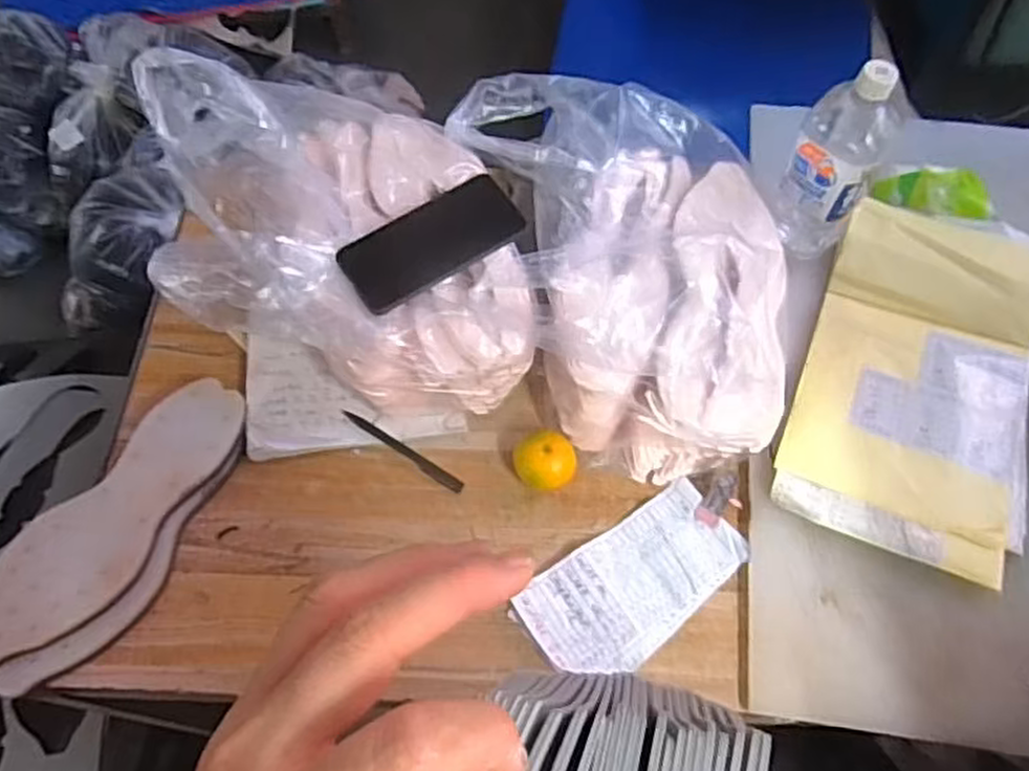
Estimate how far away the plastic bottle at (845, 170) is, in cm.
74.1
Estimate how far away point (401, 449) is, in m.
0.735
